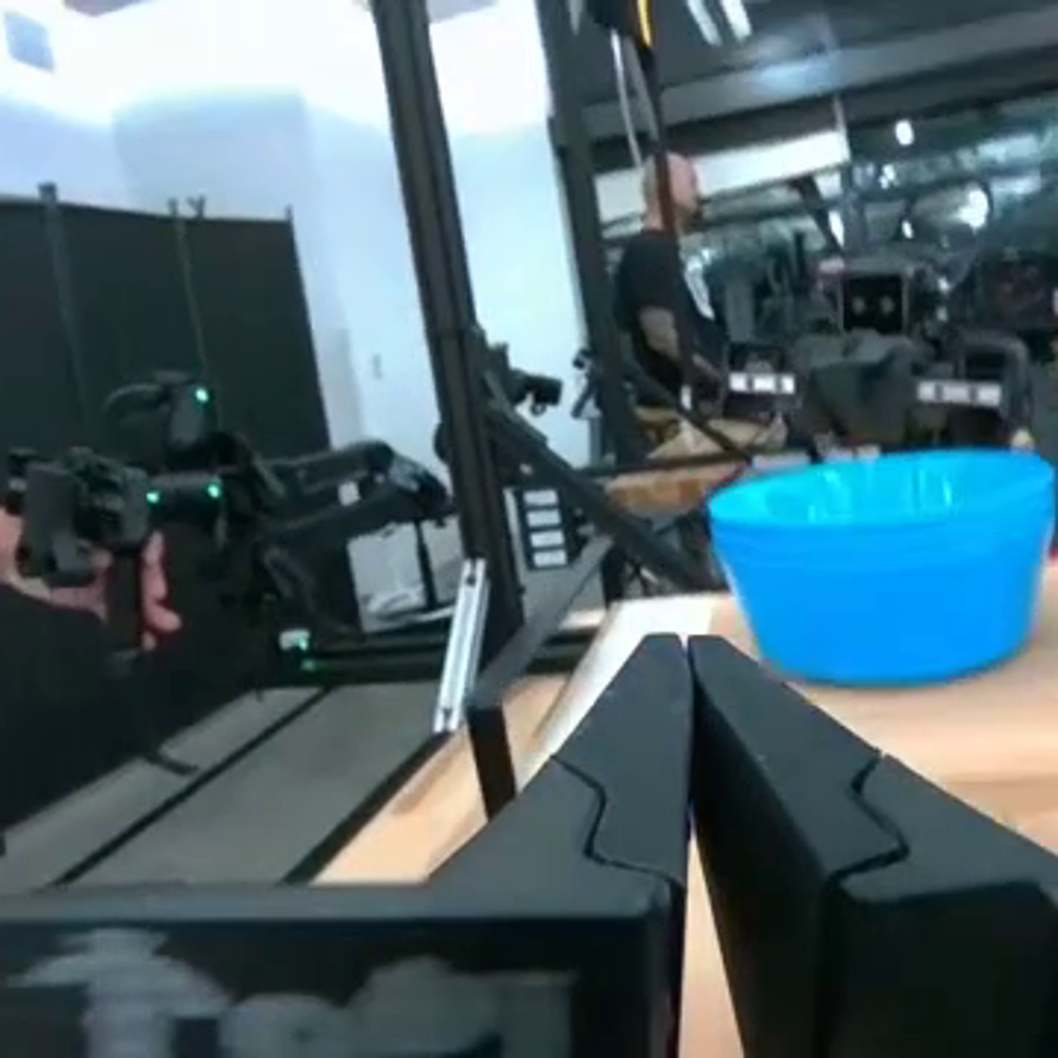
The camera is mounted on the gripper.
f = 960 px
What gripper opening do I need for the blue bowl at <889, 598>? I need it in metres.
~0.103 m.
